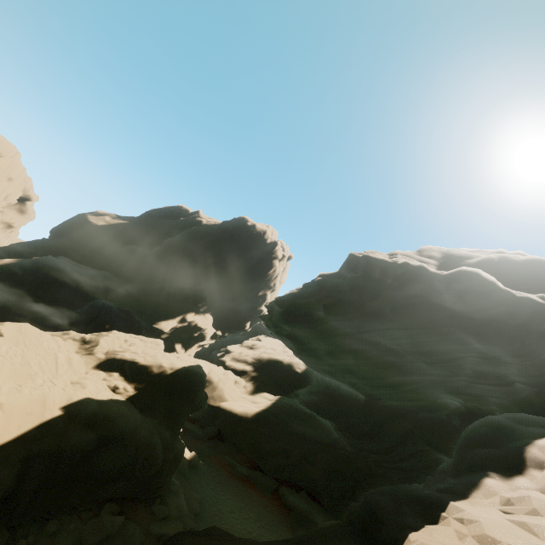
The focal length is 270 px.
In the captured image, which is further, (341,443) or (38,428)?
(341,443)

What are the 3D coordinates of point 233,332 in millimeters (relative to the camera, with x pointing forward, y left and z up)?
(56875, 8087, -12530)

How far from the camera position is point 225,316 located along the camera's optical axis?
54.3m

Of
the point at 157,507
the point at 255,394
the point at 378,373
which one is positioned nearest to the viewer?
the point at 157,507

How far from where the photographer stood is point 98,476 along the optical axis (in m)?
10.9

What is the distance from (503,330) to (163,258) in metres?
43.6

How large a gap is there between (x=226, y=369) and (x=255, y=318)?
21903mm

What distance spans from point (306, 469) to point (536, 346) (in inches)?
749

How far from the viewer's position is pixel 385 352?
17391mm

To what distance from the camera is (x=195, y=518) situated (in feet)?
51.2

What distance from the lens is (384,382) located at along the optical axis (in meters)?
19.4

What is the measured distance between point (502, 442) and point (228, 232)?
1674 inches

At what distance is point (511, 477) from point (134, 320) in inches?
1574

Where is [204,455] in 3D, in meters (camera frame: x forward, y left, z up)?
(25.72, 6.39, -17.24)

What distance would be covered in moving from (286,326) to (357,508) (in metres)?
12.0

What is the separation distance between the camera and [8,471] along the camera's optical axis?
29.2ft

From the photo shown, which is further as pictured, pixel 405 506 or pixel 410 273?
pixel 410 273

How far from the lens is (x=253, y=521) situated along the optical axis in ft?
61.5

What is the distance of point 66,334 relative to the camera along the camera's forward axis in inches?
696

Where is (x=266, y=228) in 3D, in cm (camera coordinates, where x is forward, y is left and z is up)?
(5156, 105, 830)

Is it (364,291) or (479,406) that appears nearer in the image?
(364,291)

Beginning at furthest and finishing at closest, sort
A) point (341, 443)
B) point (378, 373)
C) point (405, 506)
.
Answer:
point (341, 443) → point (378, 373) → point (405, 506)

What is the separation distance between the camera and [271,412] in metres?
28.8
